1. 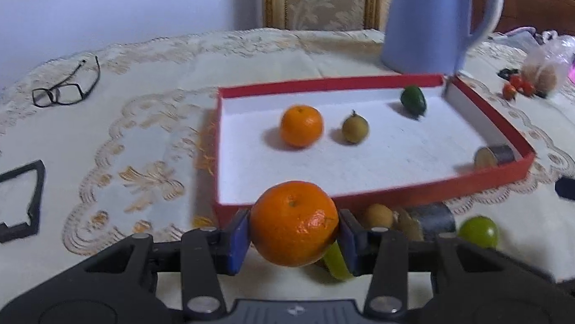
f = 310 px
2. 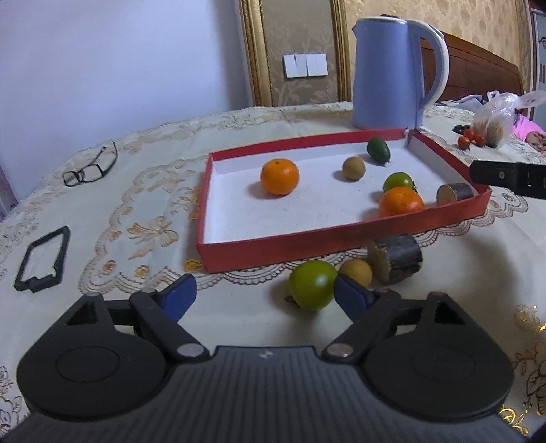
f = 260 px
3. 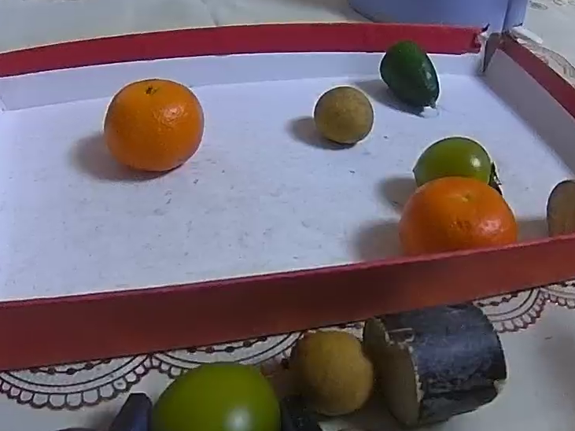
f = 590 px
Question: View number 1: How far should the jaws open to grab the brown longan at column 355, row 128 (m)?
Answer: 0.027 metres

